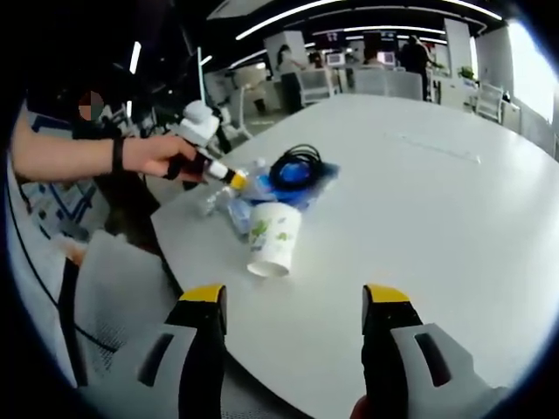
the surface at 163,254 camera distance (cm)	31.4
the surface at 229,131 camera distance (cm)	159.6
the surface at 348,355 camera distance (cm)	13.5
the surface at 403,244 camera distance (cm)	21.2
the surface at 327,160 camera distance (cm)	41.4
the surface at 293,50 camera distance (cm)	265.9
